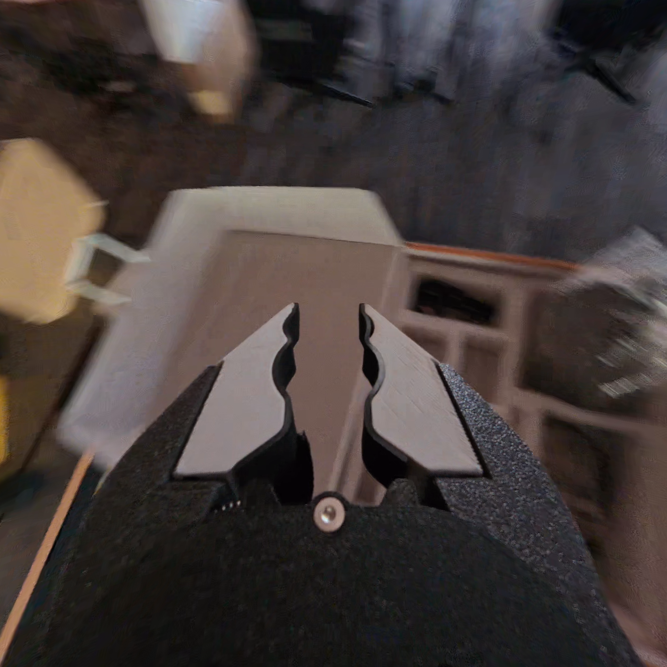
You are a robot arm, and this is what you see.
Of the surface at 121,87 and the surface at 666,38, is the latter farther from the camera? No
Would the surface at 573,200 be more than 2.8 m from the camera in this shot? No
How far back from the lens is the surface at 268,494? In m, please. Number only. 0.06
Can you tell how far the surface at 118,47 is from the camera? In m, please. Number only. 3.00
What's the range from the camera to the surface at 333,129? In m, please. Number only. 2.01
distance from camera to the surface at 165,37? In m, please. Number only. 1.77
